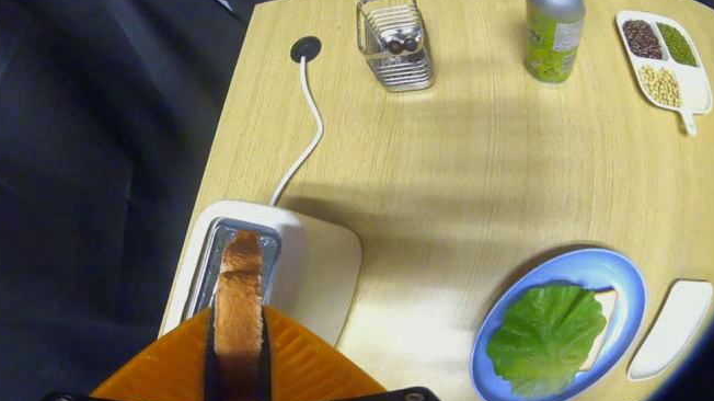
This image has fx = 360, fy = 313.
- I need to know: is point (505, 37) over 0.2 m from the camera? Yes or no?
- Yes.
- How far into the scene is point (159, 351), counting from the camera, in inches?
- 3.8 in from the camera.
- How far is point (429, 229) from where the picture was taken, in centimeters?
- 41.6 cm from the camera.
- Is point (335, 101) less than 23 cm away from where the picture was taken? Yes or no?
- No.
